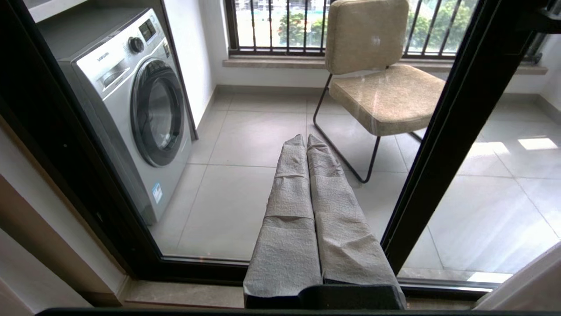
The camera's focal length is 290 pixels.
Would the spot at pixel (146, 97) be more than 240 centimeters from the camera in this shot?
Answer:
No.
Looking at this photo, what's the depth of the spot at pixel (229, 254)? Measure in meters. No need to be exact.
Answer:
1.27 meters.
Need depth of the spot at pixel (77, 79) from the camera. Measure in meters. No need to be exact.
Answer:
0.84 meters.
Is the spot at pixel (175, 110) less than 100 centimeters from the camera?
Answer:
No.
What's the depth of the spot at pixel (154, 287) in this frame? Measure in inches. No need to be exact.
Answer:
45 inches.
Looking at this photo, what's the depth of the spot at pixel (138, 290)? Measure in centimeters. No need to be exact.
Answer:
112 centimeters.
